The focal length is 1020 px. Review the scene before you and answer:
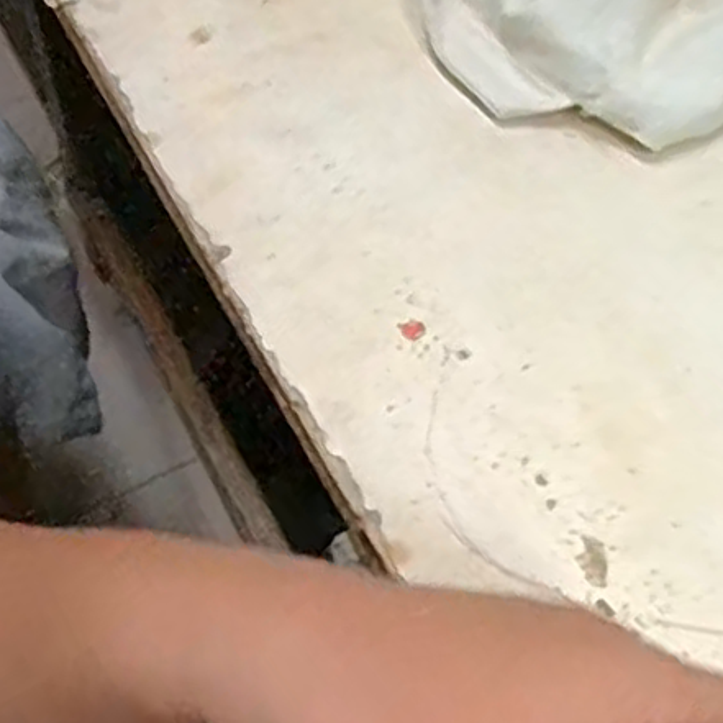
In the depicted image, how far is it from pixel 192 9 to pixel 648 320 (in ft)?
0.797

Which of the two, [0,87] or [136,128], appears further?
[0,87]

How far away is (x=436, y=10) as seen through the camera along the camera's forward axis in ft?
1.473

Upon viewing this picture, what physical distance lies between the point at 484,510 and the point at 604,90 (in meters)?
0.187

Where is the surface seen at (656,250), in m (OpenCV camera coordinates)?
(0.115, -0.045, 0.411)

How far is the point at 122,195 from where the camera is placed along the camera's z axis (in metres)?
0.971

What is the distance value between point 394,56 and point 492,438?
18.3 centimetres

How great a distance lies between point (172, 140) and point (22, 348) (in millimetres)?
215

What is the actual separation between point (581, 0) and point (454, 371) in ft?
0.555

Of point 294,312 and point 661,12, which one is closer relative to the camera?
point 294,312

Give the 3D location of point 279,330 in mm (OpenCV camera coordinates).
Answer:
(-31, -12, 384)

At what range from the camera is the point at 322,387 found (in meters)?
0.375

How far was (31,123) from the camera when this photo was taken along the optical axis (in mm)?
1291

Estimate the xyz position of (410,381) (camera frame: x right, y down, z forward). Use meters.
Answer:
(0.017, 0.006, 0.380)

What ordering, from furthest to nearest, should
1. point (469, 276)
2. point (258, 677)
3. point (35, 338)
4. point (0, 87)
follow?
1. point (0, 87)
2. point (35, 338)
3. point (469, 276)
4. point (258, 677)

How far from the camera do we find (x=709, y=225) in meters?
0.420

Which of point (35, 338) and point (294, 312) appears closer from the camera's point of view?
point (294, 312)

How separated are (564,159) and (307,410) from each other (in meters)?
0.158

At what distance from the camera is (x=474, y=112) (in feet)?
1.428

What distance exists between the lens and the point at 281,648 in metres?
0.213

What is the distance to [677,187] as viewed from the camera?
1.404 ft

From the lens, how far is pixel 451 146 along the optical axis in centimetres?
42.8

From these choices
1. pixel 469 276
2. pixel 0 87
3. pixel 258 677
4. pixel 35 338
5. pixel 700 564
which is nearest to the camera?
pixel 258 677
